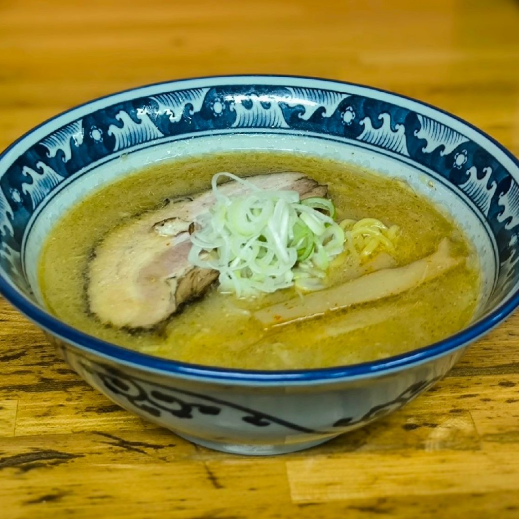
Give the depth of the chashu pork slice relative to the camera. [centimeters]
About 42.0 cm.
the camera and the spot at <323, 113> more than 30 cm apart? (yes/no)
Yes.
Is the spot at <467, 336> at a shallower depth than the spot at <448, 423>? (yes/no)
Yes.
